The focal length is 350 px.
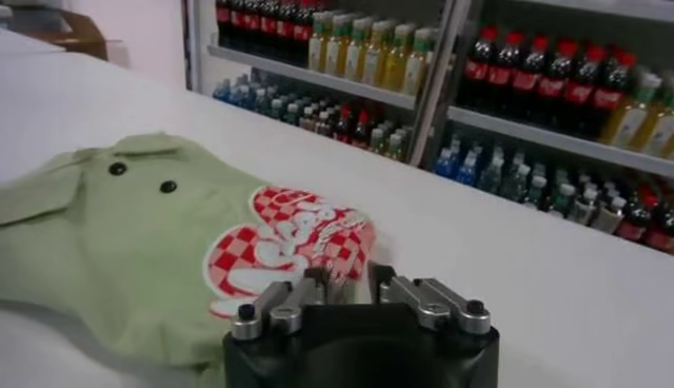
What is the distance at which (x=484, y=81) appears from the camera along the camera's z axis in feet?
3.445

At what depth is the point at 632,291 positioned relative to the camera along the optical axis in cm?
32.6

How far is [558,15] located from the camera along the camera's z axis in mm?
1137

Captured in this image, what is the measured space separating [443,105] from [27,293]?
1038 mm

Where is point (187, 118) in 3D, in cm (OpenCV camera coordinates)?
(-23.2, -12.0, 52.6)

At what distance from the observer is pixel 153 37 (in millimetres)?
2280

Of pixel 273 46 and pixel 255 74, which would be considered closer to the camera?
pixel 273 46

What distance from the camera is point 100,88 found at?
58.2 cm

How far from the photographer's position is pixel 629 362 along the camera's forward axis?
0.256m

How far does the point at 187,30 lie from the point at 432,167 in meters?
1.050

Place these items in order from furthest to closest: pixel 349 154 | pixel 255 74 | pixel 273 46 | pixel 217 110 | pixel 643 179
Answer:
pixel 255 74, pixel 273 46, pixel 643 179, pixel 217 110, pixel 349 154

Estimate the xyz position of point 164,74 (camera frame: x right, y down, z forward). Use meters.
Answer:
(-1.206, -0.845, 2.372)

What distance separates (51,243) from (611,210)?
1259 mm

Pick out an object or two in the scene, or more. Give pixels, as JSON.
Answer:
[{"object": "logo", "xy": [279, 237]}]

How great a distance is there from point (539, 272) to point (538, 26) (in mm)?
1172

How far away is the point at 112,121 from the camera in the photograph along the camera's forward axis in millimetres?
476

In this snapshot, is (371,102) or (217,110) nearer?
(217,110)

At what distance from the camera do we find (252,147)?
47.1cm
